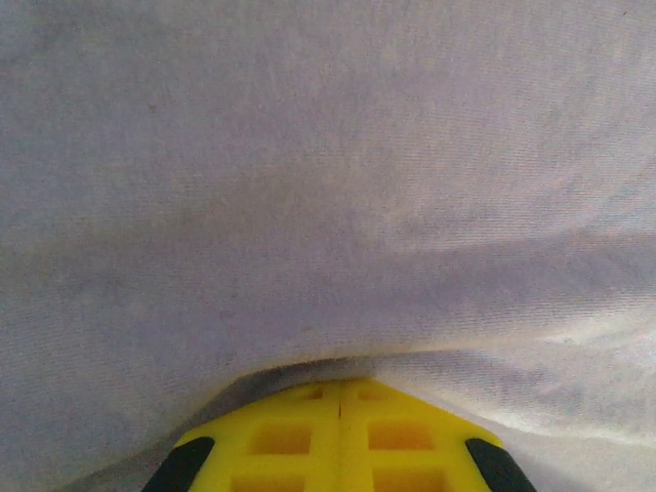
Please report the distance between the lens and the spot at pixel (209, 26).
6.3 cm

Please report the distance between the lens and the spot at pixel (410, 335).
9.4 cm

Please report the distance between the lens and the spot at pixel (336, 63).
7.1 cm

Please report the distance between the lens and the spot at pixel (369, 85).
7.4 cm

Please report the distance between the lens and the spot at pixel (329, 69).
7.1 cm

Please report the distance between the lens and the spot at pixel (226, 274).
7.6 cm

